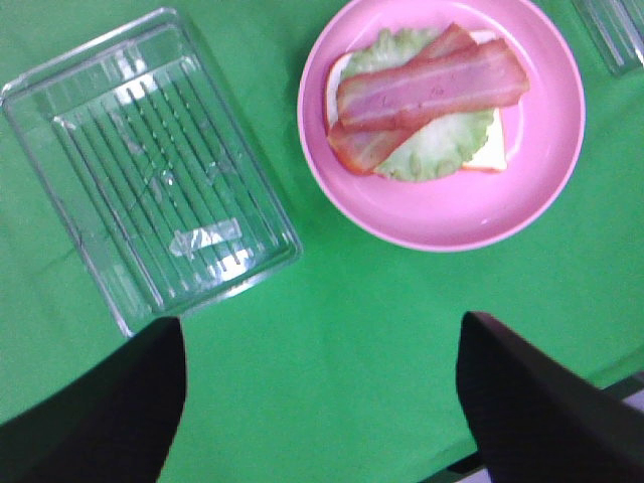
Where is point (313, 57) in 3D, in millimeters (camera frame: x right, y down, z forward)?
(-5, -116, 356)

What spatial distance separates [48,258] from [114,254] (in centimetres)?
4.8

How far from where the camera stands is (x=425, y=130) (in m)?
0.363

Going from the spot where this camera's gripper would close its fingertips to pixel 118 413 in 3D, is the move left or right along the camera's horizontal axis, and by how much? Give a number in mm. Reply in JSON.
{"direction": "left", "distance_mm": 34}

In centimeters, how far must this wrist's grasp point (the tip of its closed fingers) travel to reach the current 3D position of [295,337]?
27.3

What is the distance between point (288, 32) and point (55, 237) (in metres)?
0.236

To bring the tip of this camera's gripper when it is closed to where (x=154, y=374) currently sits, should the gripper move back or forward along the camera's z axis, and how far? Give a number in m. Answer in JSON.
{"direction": "back", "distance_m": 0.021}

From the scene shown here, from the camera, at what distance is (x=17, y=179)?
0.376m

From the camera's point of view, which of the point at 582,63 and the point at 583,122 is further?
the point at 582,63

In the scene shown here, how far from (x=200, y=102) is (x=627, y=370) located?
15.72 inches

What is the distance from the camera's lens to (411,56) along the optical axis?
0.362 metres

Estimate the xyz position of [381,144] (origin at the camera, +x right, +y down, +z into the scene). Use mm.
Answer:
(45, -54, 359)

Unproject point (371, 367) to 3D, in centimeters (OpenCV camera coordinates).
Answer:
(4.0, 11.6, 38.9)

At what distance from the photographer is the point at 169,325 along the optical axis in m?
0.109

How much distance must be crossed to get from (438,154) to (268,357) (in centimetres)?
20.1

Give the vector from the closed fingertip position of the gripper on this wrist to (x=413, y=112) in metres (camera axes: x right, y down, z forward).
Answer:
(0.067, -0.109, 0.238)

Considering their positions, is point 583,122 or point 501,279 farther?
point 501,279

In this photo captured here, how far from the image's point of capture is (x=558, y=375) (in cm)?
8.8

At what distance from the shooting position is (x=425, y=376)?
1.285 feet

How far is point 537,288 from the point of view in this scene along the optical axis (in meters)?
0.396

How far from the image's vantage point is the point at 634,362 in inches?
15.82

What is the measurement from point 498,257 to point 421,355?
3.90 inches

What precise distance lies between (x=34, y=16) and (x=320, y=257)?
0.283 meters

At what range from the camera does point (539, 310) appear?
0.396m
